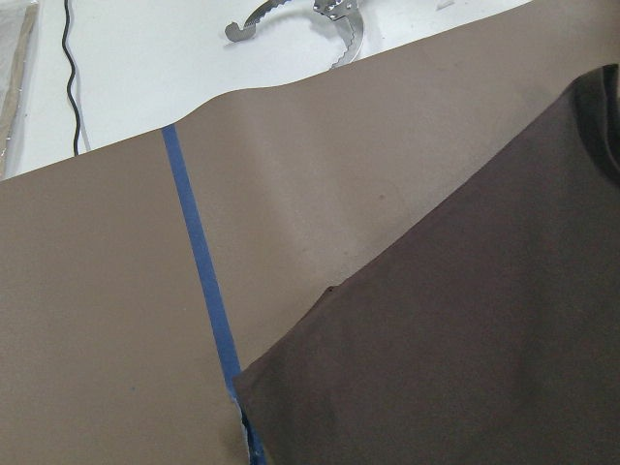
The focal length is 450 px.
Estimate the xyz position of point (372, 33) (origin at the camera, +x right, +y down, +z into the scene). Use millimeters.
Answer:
(69, -225, 503)

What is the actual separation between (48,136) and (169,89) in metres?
0.135

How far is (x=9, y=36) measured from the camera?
541 millimetres

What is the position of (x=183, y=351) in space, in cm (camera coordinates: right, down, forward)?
(-7.4, 6.7, 26.2)

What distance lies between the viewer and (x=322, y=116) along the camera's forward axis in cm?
32.6

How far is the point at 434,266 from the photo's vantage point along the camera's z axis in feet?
0.860

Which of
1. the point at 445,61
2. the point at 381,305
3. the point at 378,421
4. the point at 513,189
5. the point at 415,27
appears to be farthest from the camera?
the point at 415,27

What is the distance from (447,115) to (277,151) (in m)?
0.122

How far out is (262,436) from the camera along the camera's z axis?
0.759 feet

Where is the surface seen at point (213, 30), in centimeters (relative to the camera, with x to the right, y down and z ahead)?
(-11.3, -23.9, 52.6)

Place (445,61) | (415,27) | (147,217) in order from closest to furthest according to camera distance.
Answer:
(147,217), (445,61), (415,27)

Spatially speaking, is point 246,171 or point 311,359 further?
point 246,171

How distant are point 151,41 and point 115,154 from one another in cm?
26.4

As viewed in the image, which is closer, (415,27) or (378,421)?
(378,421)

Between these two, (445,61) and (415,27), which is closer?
(445,61)

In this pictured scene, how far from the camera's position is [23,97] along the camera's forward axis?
0.503 m

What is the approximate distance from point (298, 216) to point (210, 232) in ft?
0.191

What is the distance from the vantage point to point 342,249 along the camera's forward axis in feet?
0.919

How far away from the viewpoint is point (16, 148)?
1.551 feet

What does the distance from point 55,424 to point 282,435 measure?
130 mm

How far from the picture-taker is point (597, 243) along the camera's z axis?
0.851ft

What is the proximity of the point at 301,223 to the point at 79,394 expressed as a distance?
164 millimetres

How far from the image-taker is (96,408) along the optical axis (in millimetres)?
252
